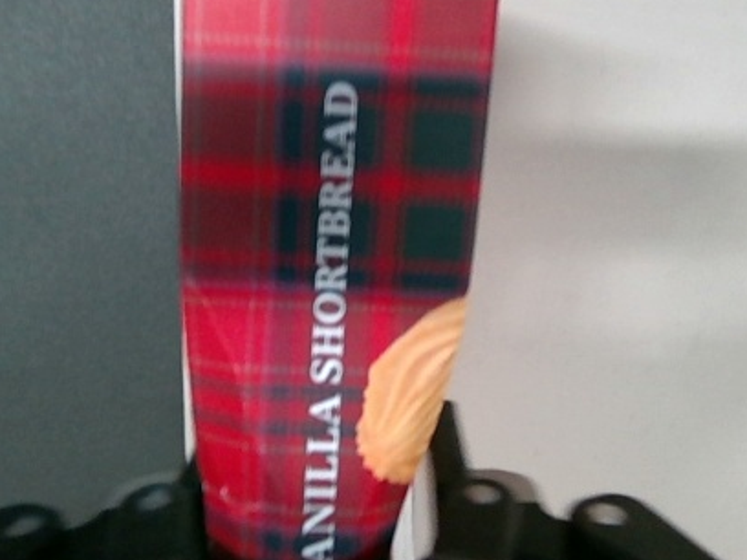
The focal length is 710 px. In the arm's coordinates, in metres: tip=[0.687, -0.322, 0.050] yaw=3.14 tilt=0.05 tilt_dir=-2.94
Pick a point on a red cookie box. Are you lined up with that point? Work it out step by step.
Red cookie box: pixel (334, 229)
Spot straight below the gripper: (329, 428)
Error right in the picture ≈ 0.003 m
Error up in the picture ≈ 0.059 m
Picture right, in the arm's axes = (cos(yaw), sin(yaw)) = (cos(3.14), sin(3.14)) = (-1.000, 0.002)
Picture up, in the arm's axes = (-sin(yaw), cos(yaw)) = (-0.002, -1.000)
Move = error right · picture right + error up · picture up = 0.003 · (-1.000, 0.002) + 0.059 · (-0.002, -1.000) = (-0.003, -0.059) m
New position = tip + move = (0.687, -0.322) + (-0.003, -0.059) = (0.684, -0.381) m
Length of the move = √((-0.003)² + (-0.059)²) = 0.059 m
Lined up (within 0.02 m)? 0.059 ≥ 0.02, so no
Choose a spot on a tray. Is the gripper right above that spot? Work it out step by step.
Tray: pixel (671, 28)
Spot straight below the gripper: (329, 428)
Error right in the picture ≈ 0.096 m
Error up in the picture ≈ 0.094 m
Picture right, in the arm's axes = (cos(yaw), sin(yaw)) = (cos(3.14), sin(3.14)) = (-1.000, 0.002)
Picture up, in the arm's axes = (-sin(yaw), cos(yaw)) = (-0.002, -1.000)
Move = error right · picture right + error up · picture up = 0.096 · (-1.000, 0.002) + 0.094 · (-0.002, -1.000) = (-0.096, -0.094) m
New position = tip + move = (0.687, -0.322) + (-0.096, -0.094) = (0.591, -0.416) m
Length of the move = √((-0.096)² + (-0.094)²) = 0.134 m
Lined up (within 0.02 m)? 0.134 ≥ 0.02, so no
